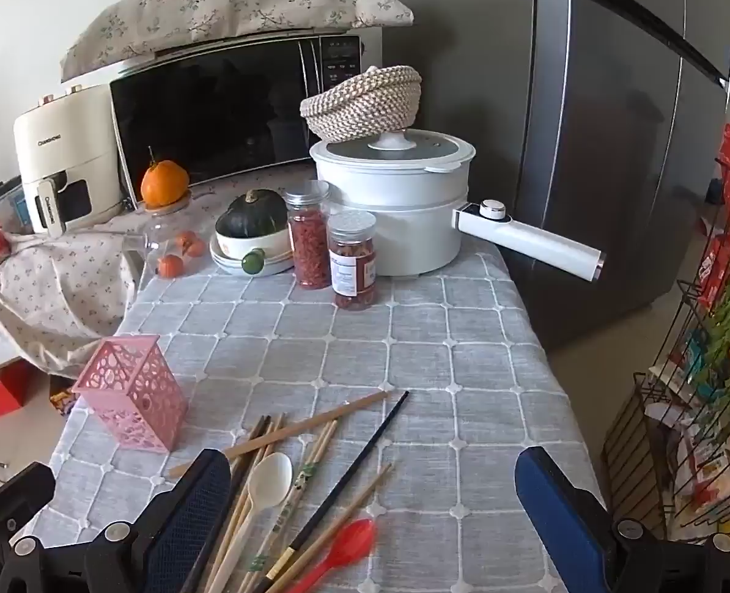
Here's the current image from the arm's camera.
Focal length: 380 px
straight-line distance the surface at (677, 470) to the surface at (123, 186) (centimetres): 106.9
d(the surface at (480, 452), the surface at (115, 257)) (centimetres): 69.0
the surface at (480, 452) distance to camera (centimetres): 31.8
